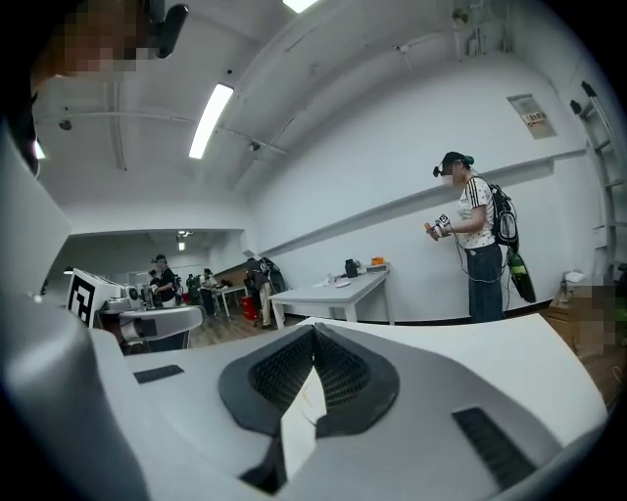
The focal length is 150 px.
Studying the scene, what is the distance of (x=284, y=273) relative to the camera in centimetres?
299.8

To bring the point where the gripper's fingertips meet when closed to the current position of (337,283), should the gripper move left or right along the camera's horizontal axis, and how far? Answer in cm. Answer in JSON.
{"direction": "right", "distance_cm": 25.4}

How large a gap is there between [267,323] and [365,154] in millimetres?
3099

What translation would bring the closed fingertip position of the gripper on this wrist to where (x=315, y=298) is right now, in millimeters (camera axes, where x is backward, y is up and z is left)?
(-1032, -327, -18)

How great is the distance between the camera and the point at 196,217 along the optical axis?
266.4cm

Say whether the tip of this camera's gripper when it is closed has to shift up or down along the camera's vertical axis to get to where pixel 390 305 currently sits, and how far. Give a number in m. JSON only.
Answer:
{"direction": "down", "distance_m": 0.618}

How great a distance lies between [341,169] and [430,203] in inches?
48.44

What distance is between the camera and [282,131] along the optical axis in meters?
2.01

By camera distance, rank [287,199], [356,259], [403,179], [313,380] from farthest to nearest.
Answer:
[287,199] → [356,259] → [403,179] → [313,380]

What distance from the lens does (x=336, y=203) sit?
202.9 centimetres

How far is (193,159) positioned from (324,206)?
2727 mm

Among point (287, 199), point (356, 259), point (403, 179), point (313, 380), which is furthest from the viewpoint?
point (287, 199)

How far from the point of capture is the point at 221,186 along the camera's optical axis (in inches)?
123.27

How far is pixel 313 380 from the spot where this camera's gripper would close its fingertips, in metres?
0.35

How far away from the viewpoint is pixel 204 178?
270.9cm

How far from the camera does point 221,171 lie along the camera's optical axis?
269.8cm

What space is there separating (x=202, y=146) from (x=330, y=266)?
2696 mm

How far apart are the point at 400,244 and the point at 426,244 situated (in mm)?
299

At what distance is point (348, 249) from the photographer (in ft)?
6.71

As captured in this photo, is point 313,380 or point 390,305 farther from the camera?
point 390,305

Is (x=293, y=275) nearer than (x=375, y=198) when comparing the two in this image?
No

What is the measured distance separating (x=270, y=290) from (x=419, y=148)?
3.02 metres

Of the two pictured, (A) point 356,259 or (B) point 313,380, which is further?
(A) point 356,259

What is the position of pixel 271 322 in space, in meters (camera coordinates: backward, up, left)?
(-2.662, -1.392, 0.831)

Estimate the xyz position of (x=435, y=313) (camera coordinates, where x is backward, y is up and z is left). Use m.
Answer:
(-1.371, -0.732, -1.412)

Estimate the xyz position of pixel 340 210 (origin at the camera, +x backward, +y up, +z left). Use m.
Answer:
(-2.005, 0.562, -0.360)

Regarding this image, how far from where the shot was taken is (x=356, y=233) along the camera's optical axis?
1.95 m
